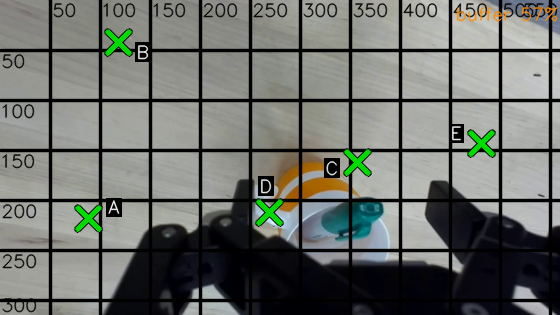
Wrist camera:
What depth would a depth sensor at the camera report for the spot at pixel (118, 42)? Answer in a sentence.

The depth at the spot at pixel (118, 42) is 0.224 metres.

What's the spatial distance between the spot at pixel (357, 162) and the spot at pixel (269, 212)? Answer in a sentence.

The distance separating the spot at pixel (357, 162) and the spot at pixel (269, 212) is roughly 0.104 metres.

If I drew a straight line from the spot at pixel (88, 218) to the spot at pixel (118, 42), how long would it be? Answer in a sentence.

The 3D distance between the spot at pixel (88, 218) and the spot at pixel (118, 42) comes to 0.145 metres.

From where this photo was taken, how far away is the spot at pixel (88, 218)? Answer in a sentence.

The spot at pixel (88, 218) sits 0.266 metres from the camera.

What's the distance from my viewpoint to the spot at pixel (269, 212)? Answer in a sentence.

The camera sees the spot at pixel (269, 212) at a depth of 0.220 metres.

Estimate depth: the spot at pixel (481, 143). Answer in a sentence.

Seen from the camera, the spot at pixel (481, 143) lies at a depth of 0.294 metres.

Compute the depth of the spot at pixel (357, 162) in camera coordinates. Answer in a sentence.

The depth at the spot at pixel (357, 162) is 0.283 metres.

